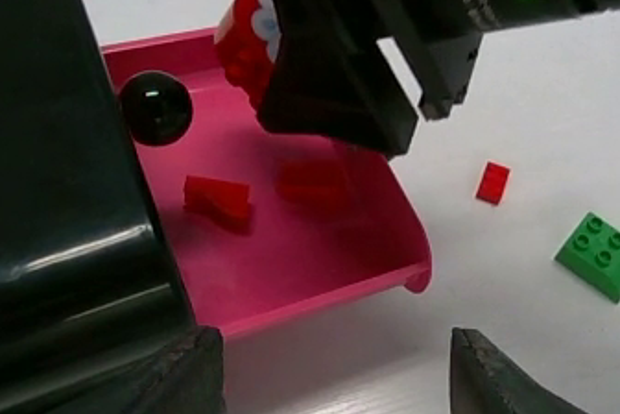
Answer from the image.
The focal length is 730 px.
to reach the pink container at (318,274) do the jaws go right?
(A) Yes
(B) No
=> B
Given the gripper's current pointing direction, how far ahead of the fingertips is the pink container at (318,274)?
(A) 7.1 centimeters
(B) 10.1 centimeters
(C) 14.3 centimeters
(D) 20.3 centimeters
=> C
